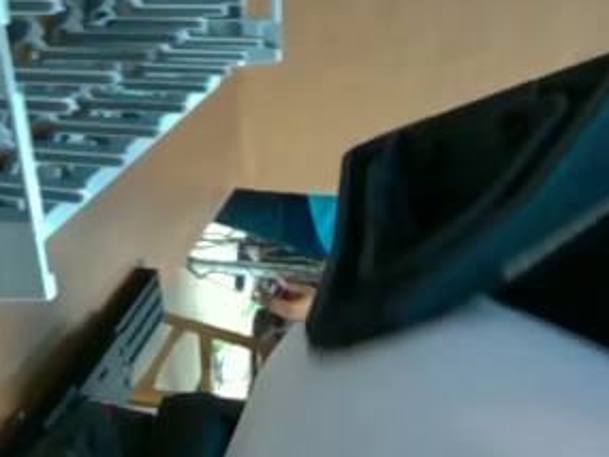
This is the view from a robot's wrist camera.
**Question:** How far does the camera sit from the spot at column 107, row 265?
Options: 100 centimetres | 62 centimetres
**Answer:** 62 centimetres

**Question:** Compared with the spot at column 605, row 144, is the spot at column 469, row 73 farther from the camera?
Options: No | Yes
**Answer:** Yes

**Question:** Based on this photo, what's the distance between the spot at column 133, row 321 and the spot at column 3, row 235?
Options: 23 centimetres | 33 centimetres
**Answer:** 33 centimetres

